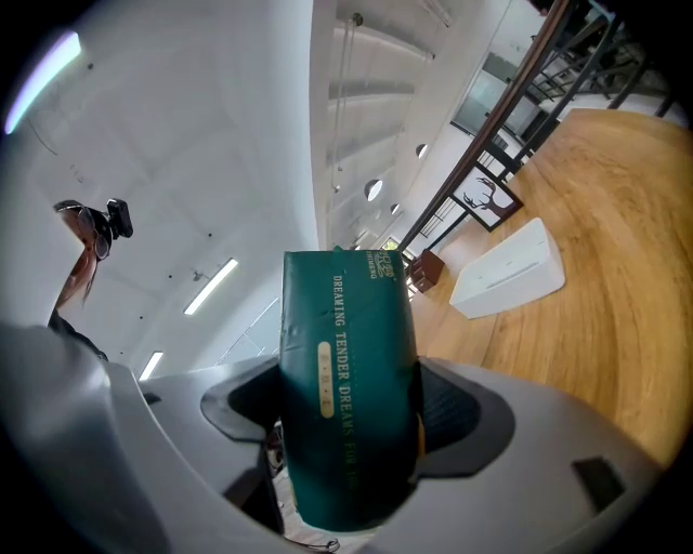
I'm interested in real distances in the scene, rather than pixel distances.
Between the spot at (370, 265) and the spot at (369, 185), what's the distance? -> 356.0 cm
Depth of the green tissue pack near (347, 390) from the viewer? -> 7.7 cm
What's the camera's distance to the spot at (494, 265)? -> 29.6 cm
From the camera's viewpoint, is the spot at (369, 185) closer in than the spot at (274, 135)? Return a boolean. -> false
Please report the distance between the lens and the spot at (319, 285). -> 10.1 cm
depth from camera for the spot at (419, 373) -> 9.0 cm
